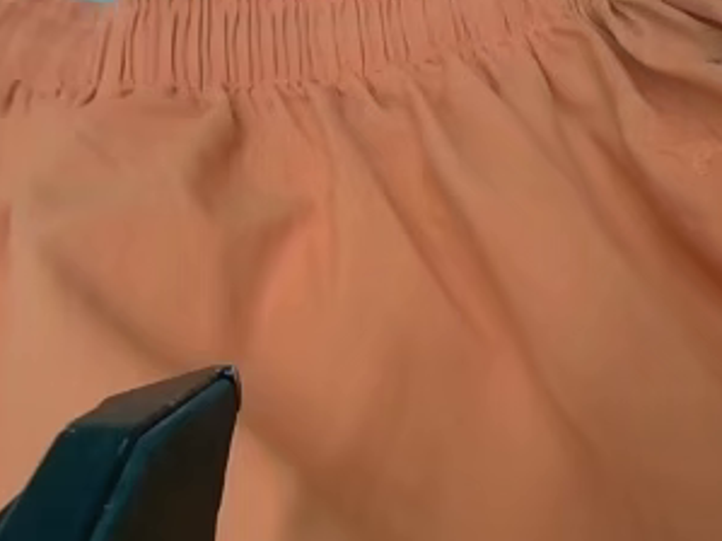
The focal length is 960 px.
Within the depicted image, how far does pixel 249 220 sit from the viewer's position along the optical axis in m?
0.188

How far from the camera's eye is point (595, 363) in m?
0.157

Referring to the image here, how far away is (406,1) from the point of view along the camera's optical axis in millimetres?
213

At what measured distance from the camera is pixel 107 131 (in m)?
0.209

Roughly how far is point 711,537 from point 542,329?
0.147 feet

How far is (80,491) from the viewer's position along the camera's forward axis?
0.239ft

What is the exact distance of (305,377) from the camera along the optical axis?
0.170 m

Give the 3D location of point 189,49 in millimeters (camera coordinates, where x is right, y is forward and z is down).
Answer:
(-38, 223, -49)

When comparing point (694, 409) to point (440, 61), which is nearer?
point (694, 409)

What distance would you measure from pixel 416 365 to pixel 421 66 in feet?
0.227

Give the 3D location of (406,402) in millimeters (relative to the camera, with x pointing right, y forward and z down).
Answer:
(8, 166, 23)

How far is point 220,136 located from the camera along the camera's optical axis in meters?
0.202

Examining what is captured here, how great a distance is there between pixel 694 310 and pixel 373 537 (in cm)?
6.7

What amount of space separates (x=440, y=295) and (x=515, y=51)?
5.7 centimetres

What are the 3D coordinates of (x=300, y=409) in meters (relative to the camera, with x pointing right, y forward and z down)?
(-0.010, 0.166, 0.024)

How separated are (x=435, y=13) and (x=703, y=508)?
4.67 inches

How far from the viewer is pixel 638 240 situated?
0.553 ft

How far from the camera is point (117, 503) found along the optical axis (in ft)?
0.236

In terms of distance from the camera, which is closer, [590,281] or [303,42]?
[590,281]

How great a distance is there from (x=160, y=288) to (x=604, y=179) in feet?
0.273
